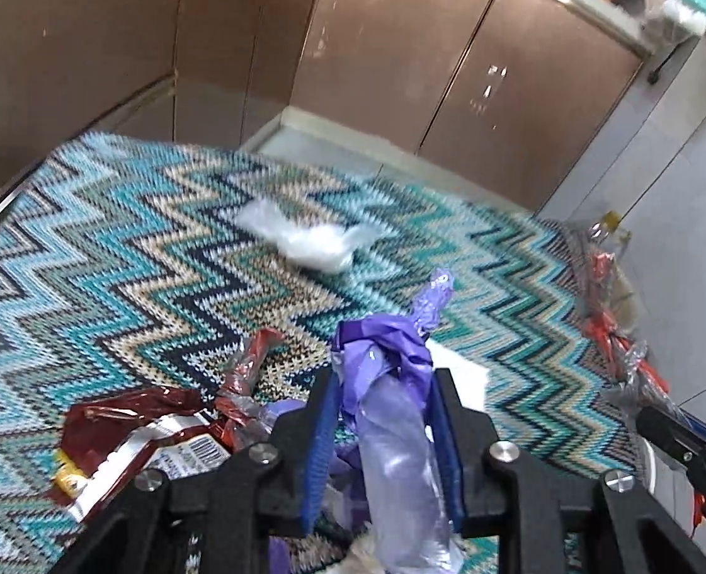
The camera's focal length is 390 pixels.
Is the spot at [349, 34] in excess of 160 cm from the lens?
No.
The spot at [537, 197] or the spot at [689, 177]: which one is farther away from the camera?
The spot at [537, 197].
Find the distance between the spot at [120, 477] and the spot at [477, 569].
Approximately 21.2 cm.
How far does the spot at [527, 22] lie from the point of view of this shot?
Approximately 74.7 cm.
